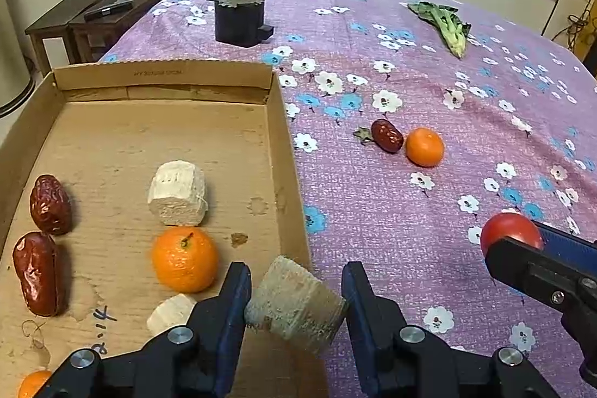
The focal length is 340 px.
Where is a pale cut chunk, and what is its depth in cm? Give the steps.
Pixel: (295, 311)
Opposite edges: (256, 287), (339, 328)
Size in pixels = √((339 - 256)² + (328 - 287)²) = 93 px
True size ≈ 2.9 cm
Depth = focal length × true size / size in pixels = 340 × 2.9 / 93 = 10.6 cm
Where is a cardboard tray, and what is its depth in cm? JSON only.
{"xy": [289, 166], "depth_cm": 20.9}
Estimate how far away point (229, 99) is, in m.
0.282
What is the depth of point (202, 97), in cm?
27.7
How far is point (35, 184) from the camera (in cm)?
17.1
